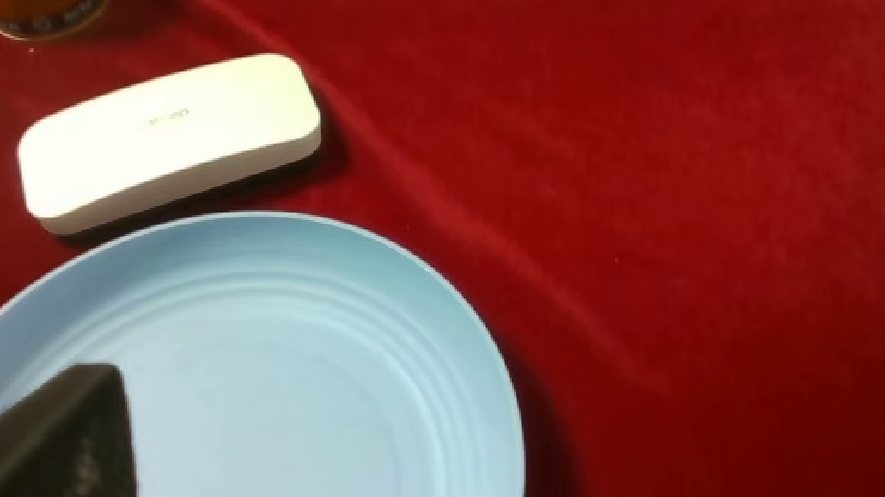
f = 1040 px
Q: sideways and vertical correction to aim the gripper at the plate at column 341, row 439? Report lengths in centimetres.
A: left: 5 cm, then down: 17 cm
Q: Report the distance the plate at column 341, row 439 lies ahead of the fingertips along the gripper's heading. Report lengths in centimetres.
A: 23 cm
